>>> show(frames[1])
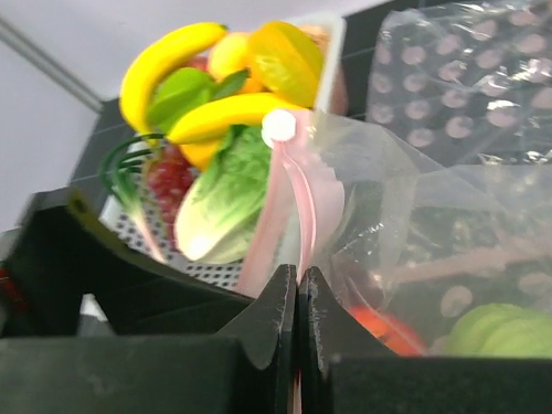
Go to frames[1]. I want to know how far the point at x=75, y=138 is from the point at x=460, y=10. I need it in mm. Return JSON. {"estimate_mm": 739}
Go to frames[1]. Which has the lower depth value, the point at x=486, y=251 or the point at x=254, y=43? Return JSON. {"estimate": "point at x=486, y=251"}
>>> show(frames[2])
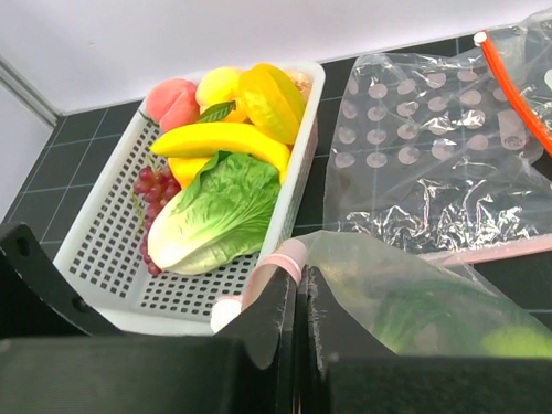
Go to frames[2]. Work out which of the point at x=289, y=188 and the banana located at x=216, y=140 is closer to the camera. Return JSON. {"estimate": "point at x=289, y=188"}
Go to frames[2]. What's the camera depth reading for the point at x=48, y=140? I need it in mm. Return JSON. {"estimate_mm": 863}
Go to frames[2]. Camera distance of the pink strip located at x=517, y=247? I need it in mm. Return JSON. {"estimate_mm": 403}
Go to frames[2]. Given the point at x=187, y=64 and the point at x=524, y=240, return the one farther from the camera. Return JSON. {"estimate": "point at x=187, y=64"}
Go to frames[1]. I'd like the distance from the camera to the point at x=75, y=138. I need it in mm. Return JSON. {"estimate_mm": 897}
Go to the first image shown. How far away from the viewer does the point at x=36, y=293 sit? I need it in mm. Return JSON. {"estimate_mm": 169}
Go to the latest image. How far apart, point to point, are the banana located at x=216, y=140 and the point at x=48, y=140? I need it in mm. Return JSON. {"estimate_mm": 528}
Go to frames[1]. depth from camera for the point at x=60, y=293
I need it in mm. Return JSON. {"estimate_mm": 186}
